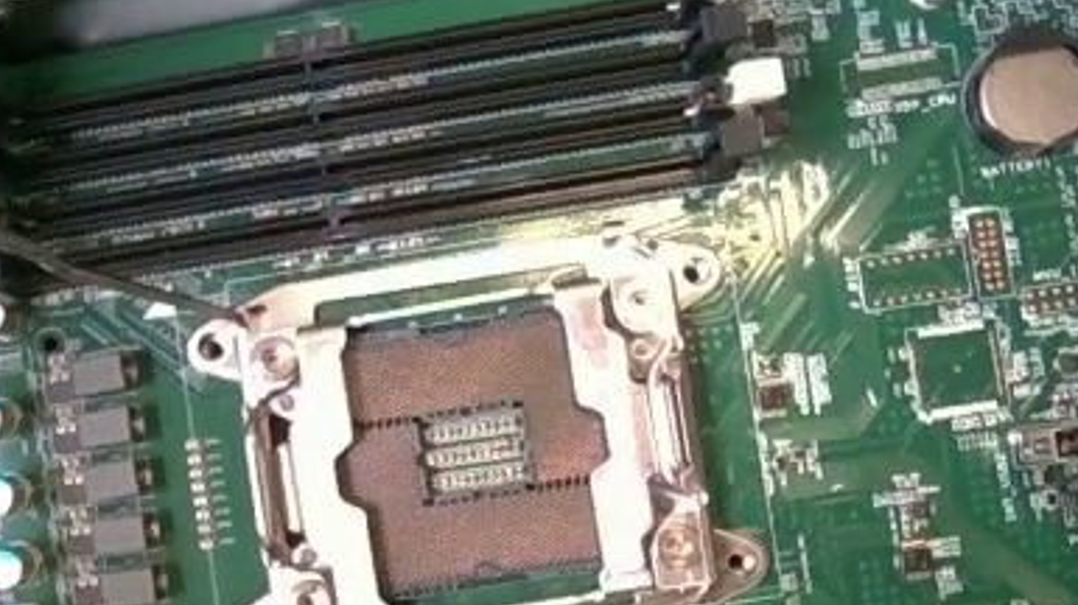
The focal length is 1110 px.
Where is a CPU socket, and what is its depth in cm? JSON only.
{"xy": [471, 418], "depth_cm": 21.2}
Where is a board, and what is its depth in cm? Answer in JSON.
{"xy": [931, 298], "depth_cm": 20.8}
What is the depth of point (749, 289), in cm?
21.0
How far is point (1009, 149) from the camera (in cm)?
20.5
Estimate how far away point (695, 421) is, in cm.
21.1
